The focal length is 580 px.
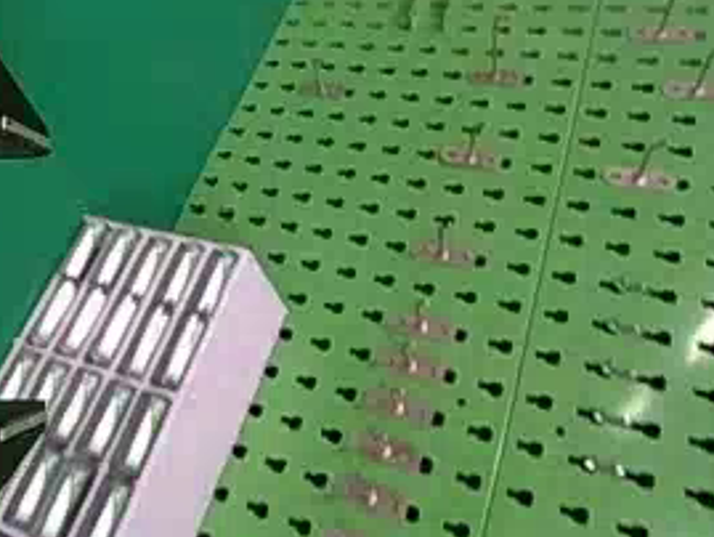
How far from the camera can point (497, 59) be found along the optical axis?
864 millimetres

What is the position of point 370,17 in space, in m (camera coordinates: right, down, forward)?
(0.019, -0.416, 0.964)

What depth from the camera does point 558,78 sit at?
82.7cm

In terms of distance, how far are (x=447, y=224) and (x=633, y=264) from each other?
21.4 centimetres

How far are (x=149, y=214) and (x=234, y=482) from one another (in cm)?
37.2

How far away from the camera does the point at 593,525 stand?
555 mm

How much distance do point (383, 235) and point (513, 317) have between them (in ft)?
0.626

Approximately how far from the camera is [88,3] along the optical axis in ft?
1.969

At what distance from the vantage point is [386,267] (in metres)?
0.724

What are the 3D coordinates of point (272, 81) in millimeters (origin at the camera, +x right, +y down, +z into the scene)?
(-140, -305, 929)

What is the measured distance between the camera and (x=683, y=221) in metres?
0.694

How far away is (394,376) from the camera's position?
0.655 metres

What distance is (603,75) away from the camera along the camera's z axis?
814mm

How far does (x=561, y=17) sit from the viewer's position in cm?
88.0

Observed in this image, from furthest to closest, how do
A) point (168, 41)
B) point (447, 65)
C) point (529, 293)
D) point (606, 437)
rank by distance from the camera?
1. point (447, 65)
2. point (168, 41)
3. point (529, 293)
4. point (606, 437)

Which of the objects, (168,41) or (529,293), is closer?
(529,293)

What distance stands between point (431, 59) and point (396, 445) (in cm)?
57.7

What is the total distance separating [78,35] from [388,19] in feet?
1.720

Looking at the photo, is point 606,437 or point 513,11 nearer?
point 606,437

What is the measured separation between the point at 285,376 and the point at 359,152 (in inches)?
13.28

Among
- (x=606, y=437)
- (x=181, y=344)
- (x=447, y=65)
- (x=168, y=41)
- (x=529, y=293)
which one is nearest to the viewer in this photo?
(x=181, y=344)

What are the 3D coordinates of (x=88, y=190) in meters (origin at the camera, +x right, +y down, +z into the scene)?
(-0.317, -0.093, 0.647)

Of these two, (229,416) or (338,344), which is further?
(338,344)
